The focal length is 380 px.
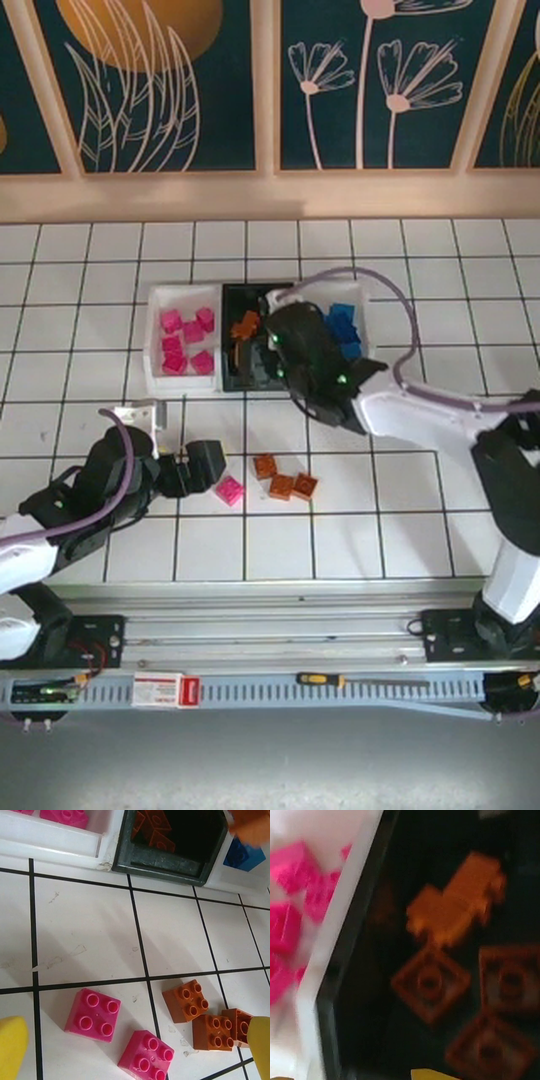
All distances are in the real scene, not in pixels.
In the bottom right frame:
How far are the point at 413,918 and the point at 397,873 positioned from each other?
0.099 ft

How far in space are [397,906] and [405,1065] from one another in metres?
0.09

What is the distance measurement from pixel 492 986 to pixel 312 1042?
0.10 m

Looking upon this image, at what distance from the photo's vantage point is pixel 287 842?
28.5 cm

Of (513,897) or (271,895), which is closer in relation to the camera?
(513,897)

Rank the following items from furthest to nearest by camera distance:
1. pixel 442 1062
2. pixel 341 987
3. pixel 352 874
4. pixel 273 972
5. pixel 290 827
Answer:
pixel 290 827
pixel 273 972
pixel 442 1062
pixel 352 874
pixel 341 987

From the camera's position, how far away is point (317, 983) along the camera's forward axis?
17.0cm

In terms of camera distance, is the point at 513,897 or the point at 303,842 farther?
the point at 303,842

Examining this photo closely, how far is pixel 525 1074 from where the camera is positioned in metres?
0.20

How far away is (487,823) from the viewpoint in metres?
0.23

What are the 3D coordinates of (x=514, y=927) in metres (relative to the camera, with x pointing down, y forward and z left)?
(-0.010, 0.243, -0.064)

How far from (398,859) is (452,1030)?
10.0cm

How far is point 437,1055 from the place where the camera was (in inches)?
8.62

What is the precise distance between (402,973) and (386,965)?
0.037ft

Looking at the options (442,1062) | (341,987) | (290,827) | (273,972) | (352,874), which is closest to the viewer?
(341,987)

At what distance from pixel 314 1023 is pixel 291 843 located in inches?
6.38

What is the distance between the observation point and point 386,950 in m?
0.21

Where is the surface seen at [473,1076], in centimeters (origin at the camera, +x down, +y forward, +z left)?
(6.4, 19.2, -3.3)

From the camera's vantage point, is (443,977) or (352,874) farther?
(443,977)

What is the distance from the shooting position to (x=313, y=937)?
0.901 ft

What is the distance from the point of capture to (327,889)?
266 mm

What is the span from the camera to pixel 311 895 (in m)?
0.27

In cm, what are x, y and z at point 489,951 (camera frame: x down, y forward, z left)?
(0.3, 21.5, -4.4)
